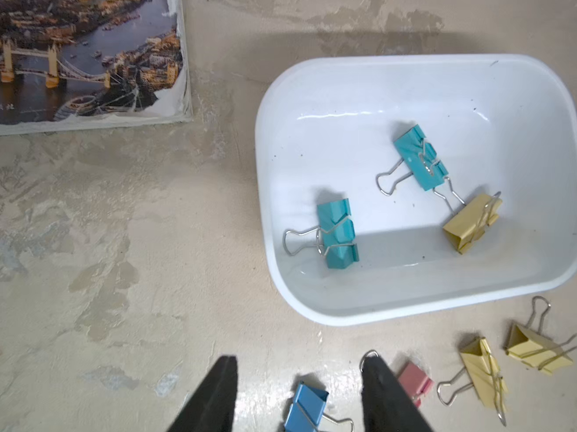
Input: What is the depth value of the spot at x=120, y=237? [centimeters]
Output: 23.1
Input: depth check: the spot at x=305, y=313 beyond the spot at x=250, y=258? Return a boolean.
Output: false
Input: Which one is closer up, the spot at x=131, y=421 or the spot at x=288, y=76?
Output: spot at x=288, y=76
